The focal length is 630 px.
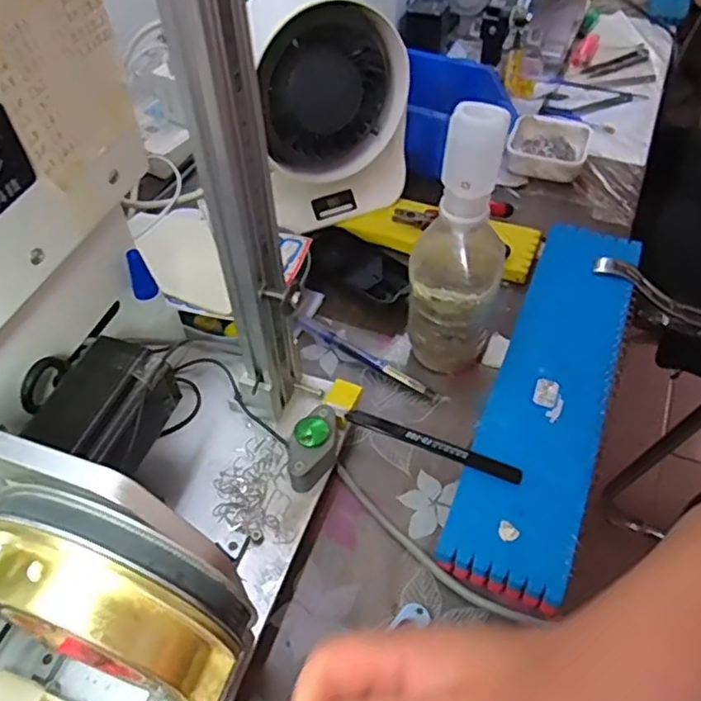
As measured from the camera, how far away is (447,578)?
1.349 ft

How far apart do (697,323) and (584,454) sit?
0.677 feet

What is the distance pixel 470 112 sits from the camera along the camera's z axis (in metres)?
0.38

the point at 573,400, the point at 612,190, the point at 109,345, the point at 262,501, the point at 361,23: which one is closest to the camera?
the point at 109,345

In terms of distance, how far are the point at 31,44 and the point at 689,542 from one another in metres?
0.36

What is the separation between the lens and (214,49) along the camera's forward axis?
272 millimetres

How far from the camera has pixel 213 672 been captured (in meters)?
0.26

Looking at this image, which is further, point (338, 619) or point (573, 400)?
point (573, 400)

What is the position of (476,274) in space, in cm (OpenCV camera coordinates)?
(8.8, -5.3, 44.3)

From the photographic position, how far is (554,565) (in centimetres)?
39.8

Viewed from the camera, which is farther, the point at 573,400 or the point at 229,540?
the point at 573,400

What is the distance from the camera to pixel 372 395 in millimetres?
513

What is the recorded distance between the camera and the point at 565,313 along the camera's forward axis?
1.766 feet

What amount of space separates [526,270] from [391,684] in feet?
1.41

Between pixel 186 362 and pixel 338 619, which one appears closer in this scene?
pixel 338 619

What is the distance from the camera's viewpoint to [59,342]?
0.40m

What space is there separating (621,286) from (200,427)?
14.72 inches

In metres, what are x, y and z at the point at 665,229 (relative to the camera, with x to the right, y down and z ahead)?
(0.409, -0.158, 0.841)

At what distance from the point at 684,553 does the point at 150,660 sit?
8.78 inches

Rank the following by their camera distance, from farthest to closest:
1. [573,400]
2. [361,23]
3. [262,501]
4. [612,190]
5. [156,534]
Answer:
[612,190], [361,23], [573,400], [262,501], [156,534]

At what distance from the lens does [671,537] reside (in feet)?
0.93

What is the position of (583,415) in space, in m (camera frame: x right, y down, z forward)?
(0.171, 0.048, 0.469)

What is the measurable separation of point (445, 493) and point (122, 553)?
28.2 centimetres
